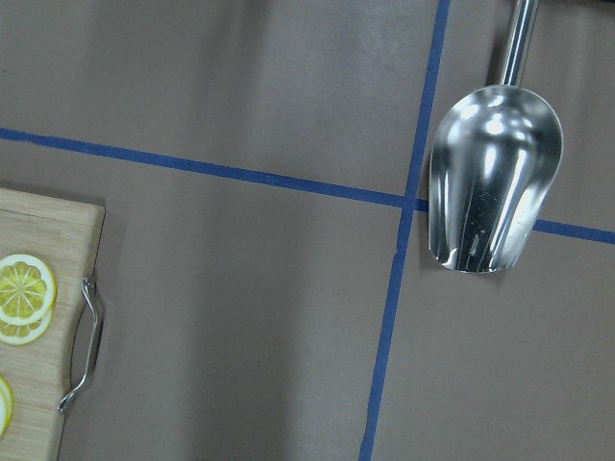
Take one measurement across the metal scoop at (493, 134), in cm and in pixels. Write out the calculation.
Actual span ≈ 9.3 cm
Edge pixels: (446, 115), (560, 162)
Span in the image = √((560 − 446)² + (162 − 115)²) = 123 px
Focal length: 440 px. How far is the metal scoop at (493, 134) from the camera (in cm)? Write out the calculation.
Depth = focal length × actual span / span in the image = 440 × 9.3 / 123 = 33.3 cm
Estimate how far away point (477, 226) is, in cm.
35.0
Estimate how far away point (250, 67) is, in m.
0.392
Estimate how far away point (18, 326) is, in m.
0.369
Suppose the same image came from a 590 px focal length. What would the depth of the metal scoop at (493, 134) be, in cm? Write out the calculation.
Depth = focal length × actual span / span in the image = 590 × 9.3 / 123 = 44.6 cm
